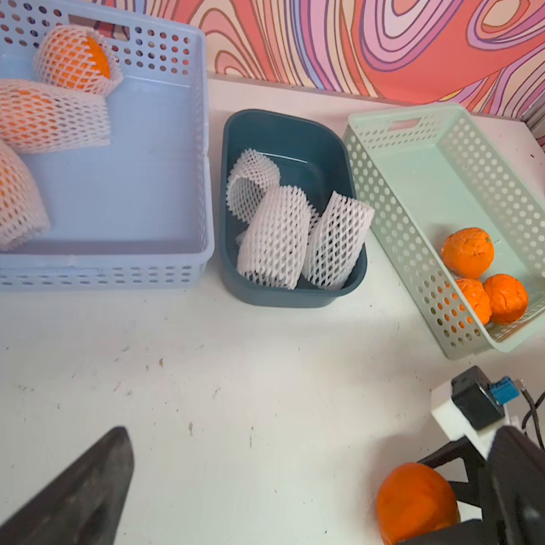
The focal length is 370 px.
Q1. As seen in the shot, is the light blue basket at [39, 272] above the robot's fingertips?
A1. Yes.

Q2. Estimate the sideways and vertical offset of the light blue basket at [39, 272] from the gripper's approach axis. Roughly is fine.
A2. 0.23 meters left, 0.08 meters down.

